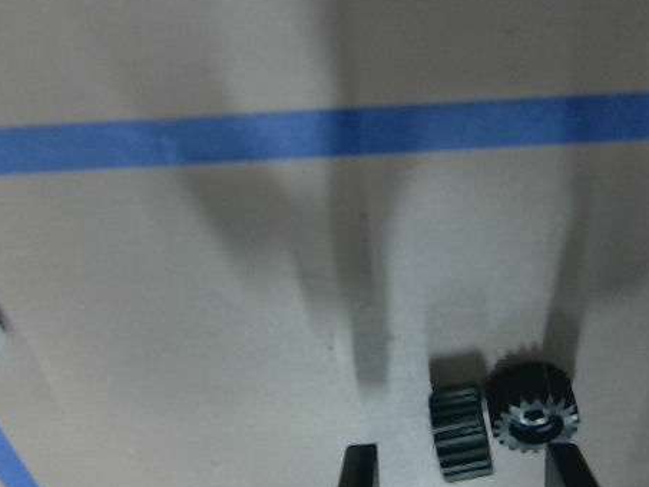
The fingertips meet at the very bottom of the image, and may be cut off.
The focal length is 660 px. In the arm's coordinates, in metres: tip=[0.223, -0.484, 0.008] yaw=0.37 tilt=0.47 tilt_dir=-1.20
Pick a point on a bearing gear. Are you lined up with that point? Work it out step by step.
Bearing gear: pixel (509, 418)
Where the gripper would land: (459, 462)
Error right in the picture ≈ 0.012 m
Error up in the picture ≈ 0.015 m
Picture right, in the arm's axes = (cos(yaw), sin(yaw)) = (cos(0.37), sin(0.37)) = (0.932, 0.362)
Picture up, in the arm's axes = (-sin(yaw), cos(yaw)) = (-0.362, 0.932)
Move = error right × picture right + error up × picture up = 0.012 × (0.932, 0.362) + 0.015 × (-0.362, 0.932) = (0.006, 0.018) m
Goal = tip + move = (0.223, -0.484) + (0.006, 0.018) = (0.229, -0.466) m
Length of the move = √(0.006² + 0.018²) = 0.019 m
Lined up (within 0.02 m)? 0.019 < 0.02, so yes
